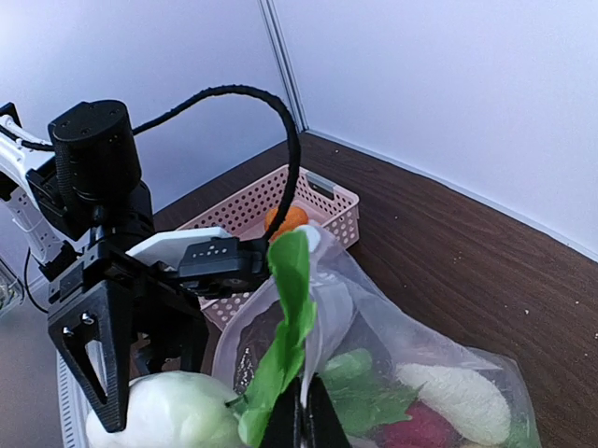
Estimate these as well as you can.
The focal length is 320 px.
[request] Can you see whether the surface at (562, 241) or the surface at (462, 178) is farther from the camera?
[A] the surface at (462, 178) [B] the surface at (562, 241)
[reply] A
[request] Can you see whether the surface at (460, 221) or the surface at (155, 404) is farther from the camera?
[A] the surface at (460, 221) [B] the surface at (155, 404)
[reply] A
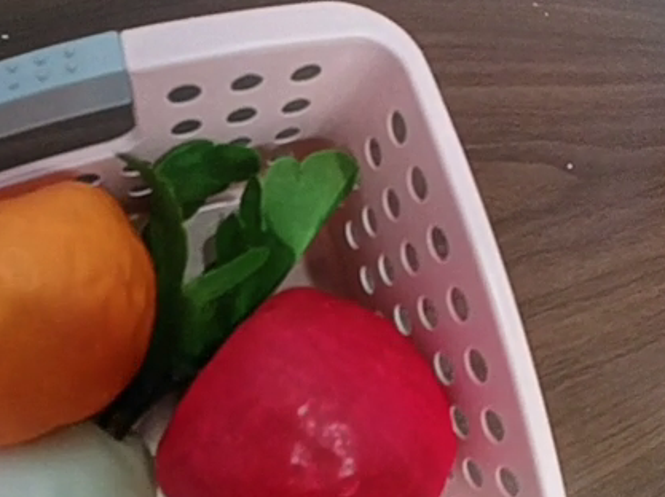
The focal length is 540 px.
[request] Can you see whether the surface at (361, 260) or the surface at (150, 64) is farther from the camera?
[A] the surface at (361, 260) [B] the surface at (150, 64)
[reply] A
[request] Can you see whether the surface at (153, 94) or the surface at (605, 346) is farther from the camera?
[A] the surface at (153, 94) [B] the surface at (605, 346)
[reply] B
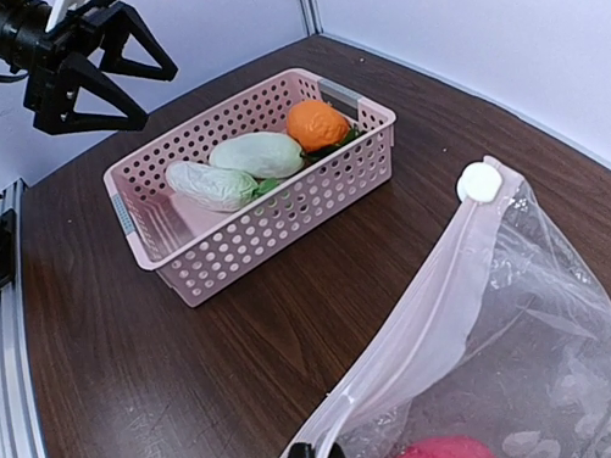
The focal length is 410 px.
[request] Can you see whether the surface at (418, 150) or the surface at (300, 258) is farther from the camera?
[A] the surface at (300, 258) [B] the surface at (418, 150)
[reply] B
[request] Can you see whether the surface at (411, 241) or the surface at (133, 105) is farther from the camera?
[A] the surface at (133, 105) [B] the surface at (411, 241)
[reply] B
